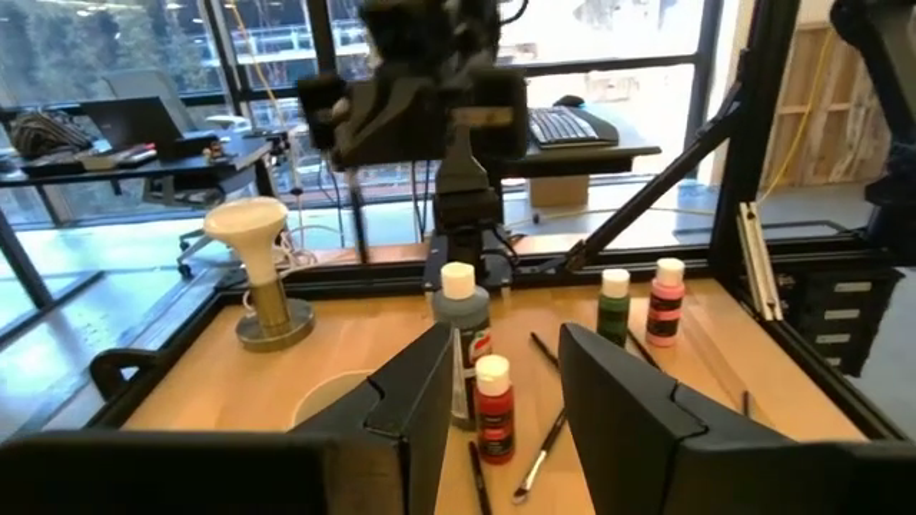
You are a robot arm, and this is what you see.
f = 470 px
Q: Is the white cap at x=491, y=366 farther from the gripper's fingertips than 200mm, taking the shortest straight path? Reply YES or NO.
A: YES
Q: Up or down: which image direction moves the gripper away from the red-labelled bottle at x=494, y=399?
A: up
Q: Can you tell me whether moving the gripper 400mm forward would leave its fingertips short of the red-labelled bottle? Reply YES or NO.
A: NO
